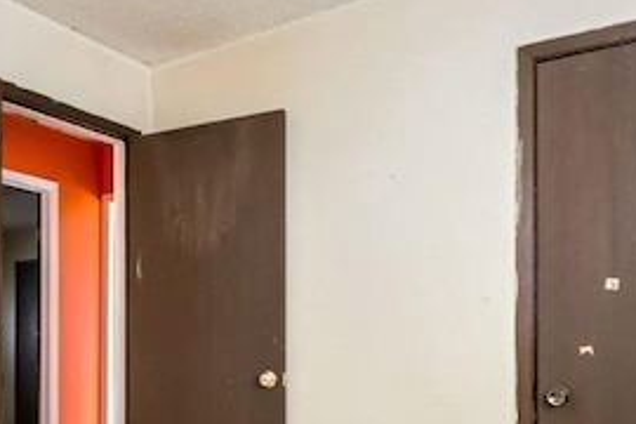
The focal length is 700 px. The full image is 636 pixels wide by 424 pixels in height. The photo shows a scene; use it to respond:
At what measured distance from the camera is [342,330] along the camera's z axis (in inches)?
110

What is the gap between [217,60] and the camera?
3.27 m

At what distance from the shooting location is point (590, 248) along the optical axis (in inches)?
95.7

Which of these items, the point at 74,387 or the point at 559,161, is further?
the point at 74,387

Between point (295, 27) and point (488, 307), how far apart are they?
1.39 metres

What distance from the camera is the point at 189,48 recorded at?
3266 mm

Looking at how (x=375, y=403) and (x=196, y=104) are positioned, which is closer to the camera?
(x=375, y=403)

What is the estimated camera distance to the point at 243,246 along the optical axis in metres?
2.96

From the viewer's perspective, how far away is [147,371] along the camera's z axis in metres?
3.07

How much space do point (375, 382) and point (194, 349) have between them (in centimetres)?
81

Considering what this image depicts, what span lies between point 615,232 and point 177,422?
1805mm

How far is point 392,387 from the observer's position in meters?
2.65

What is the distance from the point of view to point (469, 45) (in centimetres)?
273

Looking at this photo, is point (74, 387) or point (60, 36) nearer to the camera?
point (60, 36)

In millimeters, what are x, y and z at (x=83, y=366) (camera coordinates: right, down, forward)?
(-1460, 955, 4108)

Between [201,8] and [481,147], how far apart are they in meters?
1.20

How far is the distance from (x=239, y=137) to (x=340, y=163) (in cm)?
45

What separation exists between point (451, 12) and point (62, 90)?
1510 mm

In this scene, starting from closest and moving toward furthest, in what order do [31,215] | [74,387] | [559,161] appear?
[559,161] < [74,387] < [31,215]

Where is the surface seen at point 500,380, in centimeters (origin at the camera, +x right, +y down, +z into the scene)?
(59, 58, 248)

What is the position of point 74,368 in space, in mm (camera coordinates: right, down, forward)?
(-1501, 958, 4045)

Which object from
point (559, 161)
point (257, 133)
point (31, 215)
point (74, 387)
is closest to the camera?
point (559, 161)

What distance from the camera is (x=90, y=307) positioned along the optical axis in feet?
13.8
